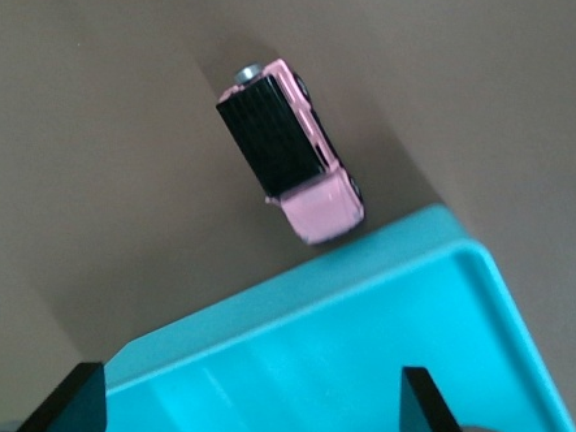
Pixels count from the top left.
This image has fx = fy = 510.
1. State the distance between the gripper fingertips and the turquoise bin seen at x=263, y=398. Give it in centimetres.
28.4cm
